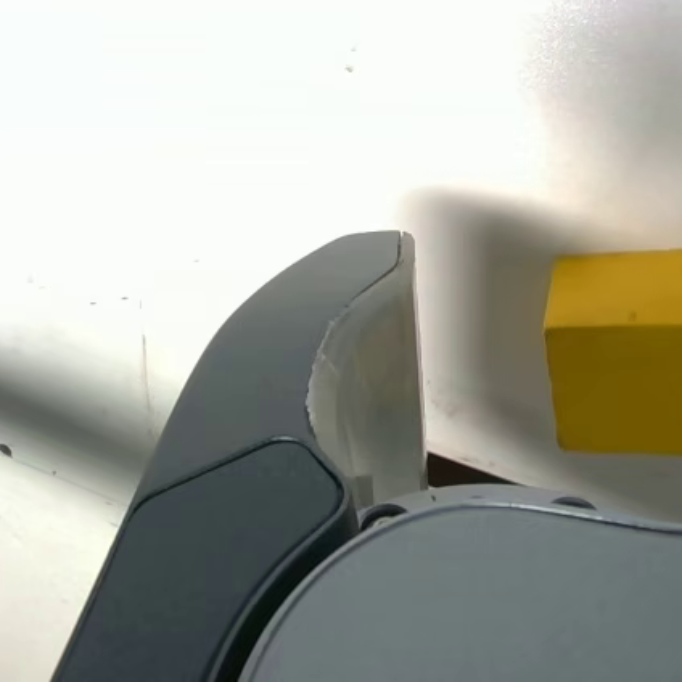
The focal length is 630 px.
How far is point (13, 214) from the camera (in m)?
0.24
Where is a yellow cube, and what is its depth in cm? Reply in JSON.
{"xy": [631, 320], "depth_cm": 15.0}
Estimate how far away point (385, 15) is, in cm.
16.5
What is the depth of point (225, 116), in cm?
19.3
